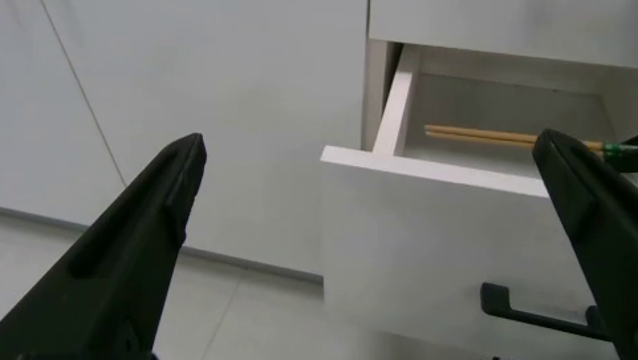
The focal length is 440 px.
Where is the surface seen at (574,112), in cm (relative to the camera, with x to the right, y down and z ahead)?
(36.4, -9.6, 59.7)

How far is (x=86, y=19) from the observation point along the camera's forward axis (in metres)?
0.51

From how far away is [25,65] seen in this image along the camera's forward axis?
23.17 inches

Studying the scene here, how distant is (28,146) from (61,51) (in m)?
0.23

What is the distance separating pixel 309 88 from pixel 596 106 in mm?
423

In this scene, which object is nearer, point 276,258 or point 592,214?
point 592,214

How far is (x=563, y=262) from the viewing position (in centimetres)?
30.6

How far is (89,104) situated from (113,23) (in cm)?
14.4

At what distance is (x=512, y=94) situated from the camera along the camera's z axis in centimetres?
63.1

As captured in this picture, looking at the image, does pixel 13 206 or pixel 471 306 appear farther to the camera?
pixel 13 206

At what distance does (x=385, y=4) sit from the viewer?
0.41 meters

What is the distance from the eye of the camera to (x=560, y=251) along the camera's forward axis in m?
0.30

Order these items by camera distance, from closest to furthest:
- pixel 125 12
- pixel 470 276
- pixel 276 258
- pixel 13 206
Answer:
1. pixel 470 276
2. pixel 125 12
3. pixel 276 258
4. pixel 13 206

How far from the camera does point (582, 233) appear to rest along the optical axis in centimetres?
10.6

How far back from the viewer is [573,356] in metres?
0.37

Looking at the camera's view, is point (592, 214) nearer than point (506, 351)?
Yes

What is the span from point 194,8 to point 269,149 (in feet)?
0.61

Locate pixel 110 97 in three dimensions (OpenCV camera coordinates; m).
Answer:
(-0.273, -0.108, 0.583)

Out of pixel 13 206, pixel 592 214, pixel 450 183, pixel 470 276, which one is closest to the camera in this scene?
pixel 592 214

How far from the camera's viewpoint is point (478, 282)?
1.130 ft

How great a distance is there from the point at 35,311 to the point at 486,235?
0.954 feet

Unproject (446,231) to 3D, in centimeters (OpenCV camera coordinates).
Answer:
(9.5, 3.9, 32.0)

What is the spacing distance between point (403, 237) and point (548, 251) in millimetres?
104
